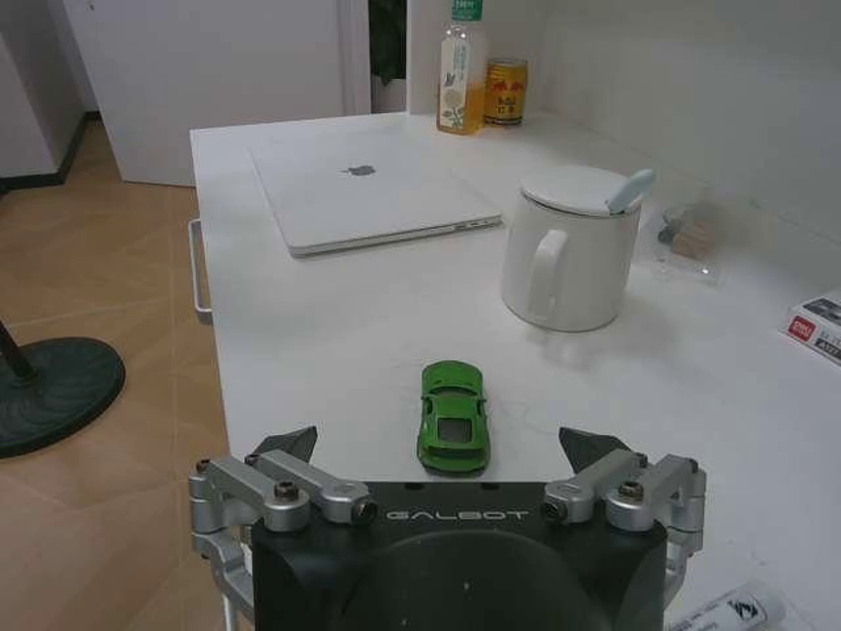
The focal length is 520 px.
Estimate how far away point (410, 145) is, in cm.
66.8
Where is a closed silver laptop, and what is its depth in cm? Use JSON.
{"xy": [375, 197], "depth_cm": 52.0}
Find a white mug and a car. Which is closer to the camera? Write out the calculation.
White mug: at (568, 263), depth ≈ 33.4 cm
Car: at (454, 416), depth ≈ 27.0 cm
Depths: 27.0 < 33.4
Answer: car
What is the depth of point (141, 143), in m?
2.374
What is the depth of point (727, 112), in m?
0.562
